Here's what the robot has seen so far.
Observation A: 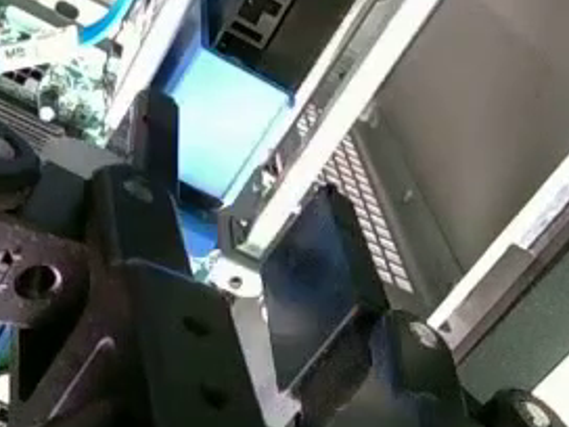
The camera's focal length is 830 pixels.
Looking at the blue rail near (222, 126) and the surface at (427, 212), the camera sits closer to the blue rail near (222, 126).
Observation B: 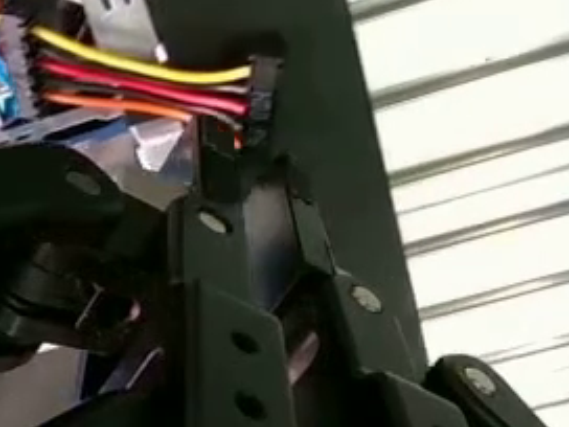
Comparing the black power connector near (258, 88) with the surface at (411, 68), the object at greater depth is the surface at (411, 68).
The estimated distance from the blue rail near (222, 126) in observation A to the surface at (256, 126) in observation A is 0.7 cm.
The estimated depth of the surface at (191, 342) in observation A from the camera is 8.7 cm.
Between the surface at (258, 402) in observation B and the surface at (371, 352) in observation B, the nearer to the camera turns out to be the surface at (258, 402) in observation B.
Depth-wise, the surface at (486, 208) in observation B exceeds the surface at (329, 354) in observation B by 28.3 cm.
